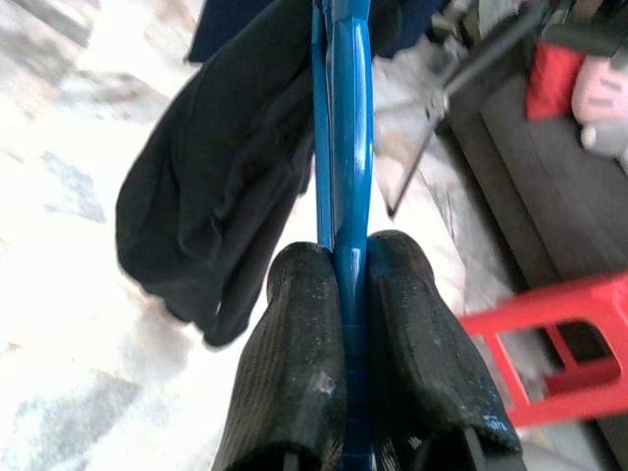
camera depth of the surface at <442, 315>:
6.4 cm
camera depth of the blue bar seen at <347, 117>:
8.5 cm
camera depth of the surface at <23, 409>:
63.9 cm
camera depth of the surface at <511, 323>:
108.2 cm
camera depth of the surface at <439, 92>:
105.3 cm
